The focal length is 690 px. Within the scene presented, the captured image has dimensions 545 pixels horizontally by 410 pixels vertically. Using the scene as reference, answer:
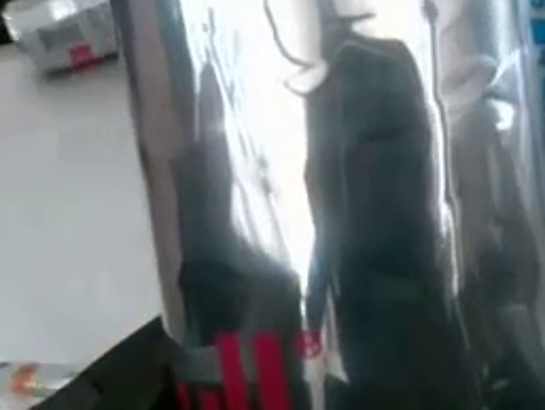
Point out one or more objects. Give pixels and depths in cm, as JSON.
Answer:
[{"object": "silver can", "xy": [363, 156], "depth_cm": 6.7}]

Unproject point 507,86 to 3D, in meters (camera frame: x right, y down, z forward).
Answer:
(0.024, -0.012, 0.068)

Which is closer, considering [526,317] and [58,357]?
[526,317]

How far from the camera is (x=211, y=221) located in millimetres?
73

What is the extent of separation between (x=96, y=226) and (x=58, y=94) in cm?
14.7

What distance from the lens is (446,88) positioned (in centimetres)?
6.7

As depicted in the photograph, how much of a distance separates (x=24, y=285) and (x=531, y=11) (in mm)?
406

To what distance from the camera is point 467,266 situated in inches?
2.59

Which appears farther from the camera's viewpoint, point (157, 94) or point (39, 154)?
point (39, 154)

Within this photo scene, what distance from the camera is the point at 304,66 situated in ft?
0.224

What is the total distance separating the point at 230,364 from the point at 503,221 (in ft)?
0.103

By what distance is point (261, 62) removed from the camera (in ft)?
0.229

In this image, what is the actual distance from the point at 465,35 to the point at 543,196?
1.8 cm

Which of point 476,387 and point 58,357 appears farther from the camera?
point 58,357

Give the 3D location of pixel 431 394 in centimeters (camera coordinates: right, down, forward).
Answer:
(1.5, 1.8, 6.5)

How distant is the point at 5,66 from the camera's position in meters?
0.584

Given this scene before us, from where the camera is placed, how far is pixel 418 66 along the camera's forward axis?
0.219 feet

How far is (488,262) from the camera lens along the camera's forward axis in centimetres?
6.6
